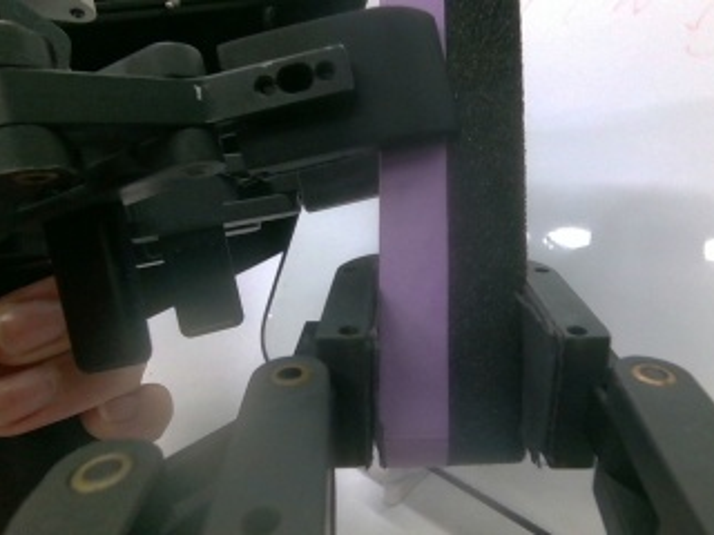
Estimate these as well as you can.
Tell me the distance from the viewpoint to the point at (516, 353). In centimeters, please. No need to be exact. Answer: 8
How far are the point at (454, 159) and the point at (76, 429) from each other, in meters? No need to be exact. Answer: 0.11
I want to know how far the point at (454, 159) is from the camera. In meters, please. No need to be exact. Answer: 0.08
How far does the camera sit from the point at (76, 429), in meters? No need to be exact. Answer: 0.13
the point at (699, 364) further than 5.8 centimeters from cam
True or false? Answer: True
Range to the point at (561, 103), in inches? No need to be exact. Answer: 8
